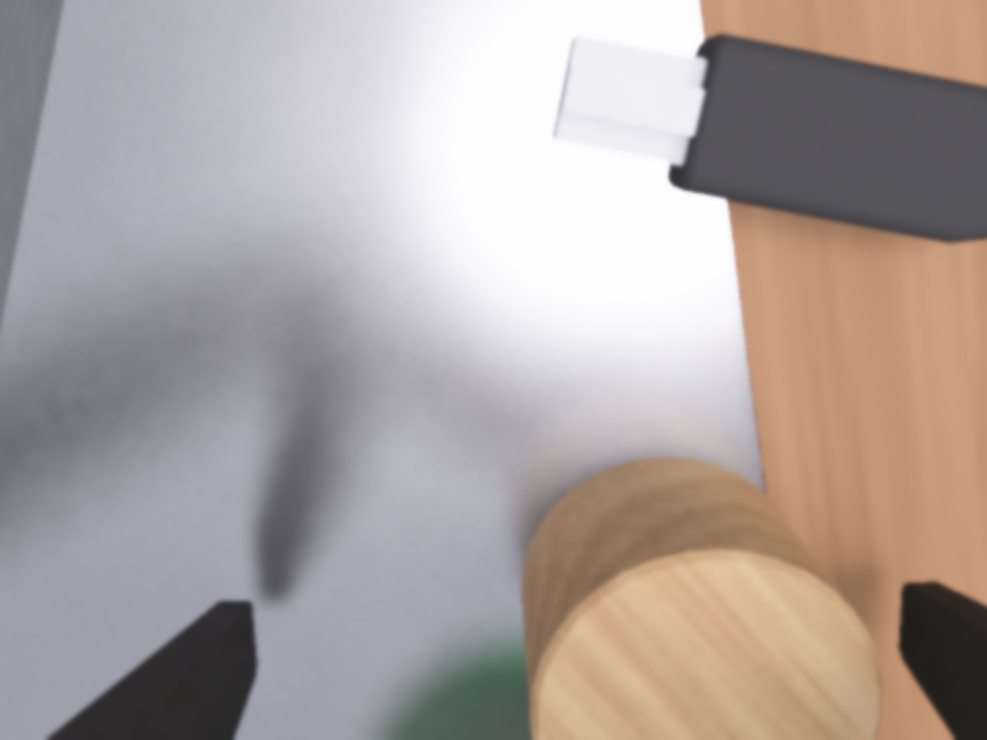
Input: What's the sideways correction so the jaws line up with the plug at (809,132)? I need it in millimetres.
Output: right by 23
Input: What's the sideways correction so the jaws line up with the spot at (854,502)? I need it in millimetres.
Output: right by 38
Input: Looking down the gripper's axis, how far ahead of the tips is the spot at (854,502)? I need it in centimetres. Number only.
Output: 0.7
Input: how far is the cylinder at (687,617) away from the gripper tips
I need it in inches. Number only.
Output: 1.1
